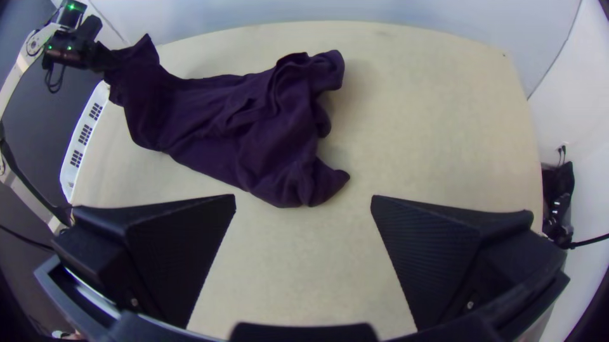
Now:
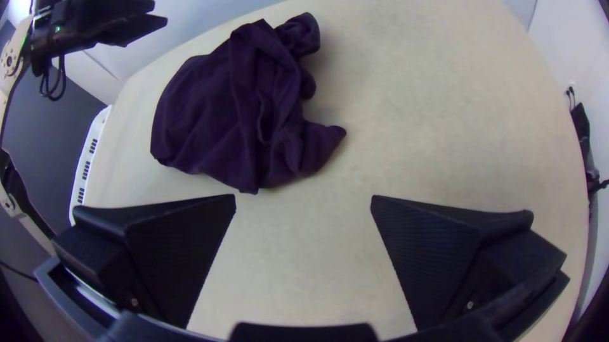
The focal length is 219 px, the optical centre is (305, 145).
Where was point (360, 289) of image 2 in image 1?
[337, 298]
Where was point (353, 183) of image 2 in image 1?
[347, 219]
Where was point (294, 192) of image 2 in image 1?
[298, 215]
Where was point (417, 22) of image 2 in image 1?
[433, 80]
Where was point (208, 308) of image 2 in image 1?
[207, 296]
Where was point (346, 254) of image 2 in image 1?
[331, 271]
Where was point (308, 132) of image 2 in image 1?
[319, 174]
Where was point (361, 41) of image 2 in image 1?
[379, 89]
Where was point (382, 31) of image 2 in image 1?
[399, 84]
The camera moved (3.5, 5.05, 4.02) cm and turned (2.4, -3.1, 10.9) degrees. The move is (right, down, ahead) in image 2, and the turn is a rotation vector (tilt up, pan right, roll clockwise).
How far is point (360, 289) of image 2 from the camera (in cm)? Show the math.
Match in image 1: (337, 298)
Lens distortion: too large to triangulate
Estimated depth ≈ 16.1 cm
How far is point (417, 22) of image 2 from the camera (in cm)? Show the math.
Match in image 1: (433, 80)
Lens distortion: too large to triangulate
Estimated depth ≈ 25.5 cm
